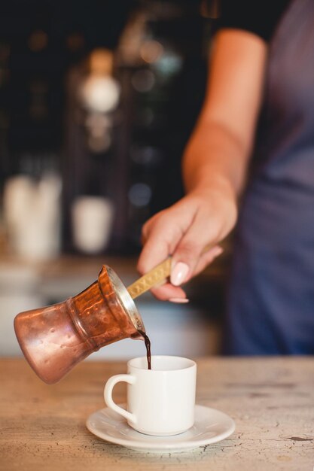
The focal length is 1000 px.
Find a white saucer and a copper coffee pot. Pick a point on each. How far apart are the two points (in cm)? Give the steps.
White saucer: pixel (175, 443), depth ≈ 82.1 cm
Copper coffee pot: pixel (83, 323), depth ≈ 85.3 cm
Difference across the image ≈ 12.3 cm
Depth difference = 85.3 − 82.1 = 3.2 cm
Straight-line distance = √(difference across the image² + depth difference²) = √(12.3² + 3.2²) = 12.7 cm
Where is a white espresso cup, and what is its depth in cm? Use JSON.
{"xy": [157, 395], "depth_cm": 85.7}
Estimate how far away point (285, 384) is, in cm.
105.4
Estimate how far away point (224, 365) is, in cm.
113.0
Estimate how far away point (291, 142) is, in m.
1.245
